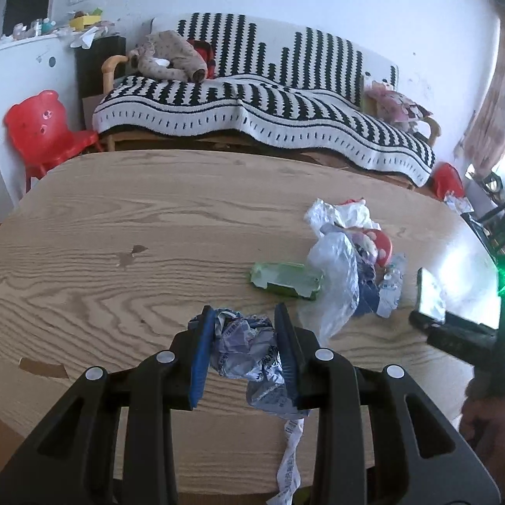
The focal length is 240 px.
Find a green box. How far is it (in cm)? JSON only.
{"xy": [286, 279], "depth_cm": 24.4}
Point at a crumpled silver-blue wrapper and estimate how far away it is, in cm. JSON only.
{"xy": [249, 353], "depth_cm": 10.5}
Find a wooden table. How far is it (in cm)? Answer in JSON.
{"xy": [105, 253], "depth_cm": 26.3}
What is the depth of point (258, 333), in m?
0.11
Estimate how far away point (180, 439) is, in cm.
14.9
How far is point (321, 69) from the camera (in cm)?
105.3
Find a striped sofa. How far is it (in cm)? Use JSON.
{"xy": [260, 109], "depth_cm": 80.4}
